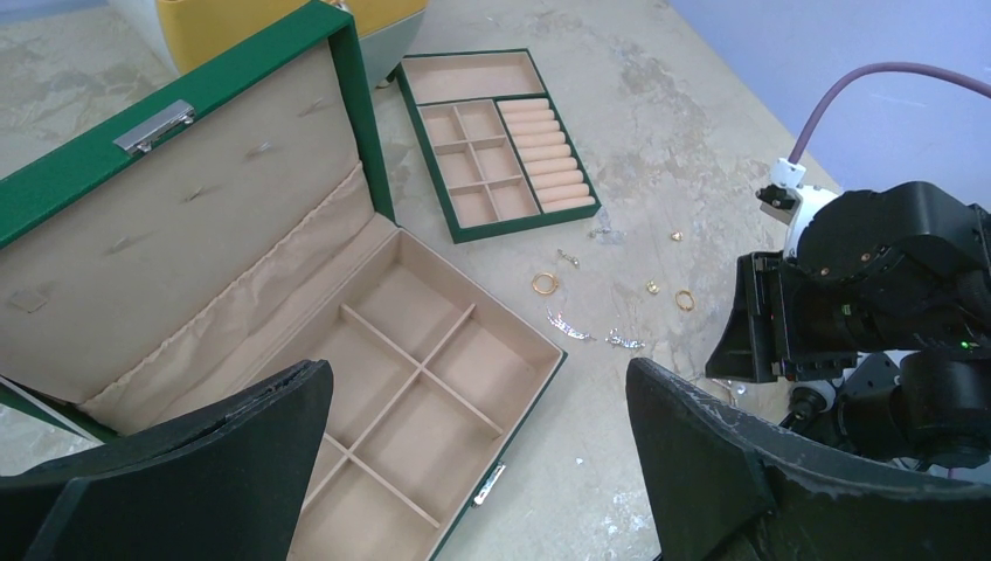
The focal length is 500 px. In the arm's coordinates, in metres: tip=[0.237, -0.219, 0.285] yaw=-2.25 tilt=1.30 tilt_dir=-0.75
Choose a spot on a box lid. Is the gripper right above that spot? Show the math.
Box lid: at (136, 228)
Going straight down, the gripper lands at: (406, 471)
Error right in the picture ≈ -0.143 m
Error up in the picture ≈ 0.080 m
Picture right, in the arm's axes = (cos(yaw), sin(yaw)) = (cos(-2.25), sin(-2.25)) = (-0.628, -0.778)
Picture up, in the arm's axes = (-sin(yaw), cos(yaw)) = (0.778, -0.628)
Move = error right × picture right + error up × picture up = -0.143 × (-0.628, -0.778) + 0.080 × (0.778, -0.628) = (0.152, 0.061) m
Goal = tip + move = (0.237, -0.219) + (0.152, 0.061) = (0.389, -0.158) m
Length of the move = √(0.152² + 0.061²) = 0.164 m
Lined up (within 0.02 m)? 0.164 ≥ 0.02, so no
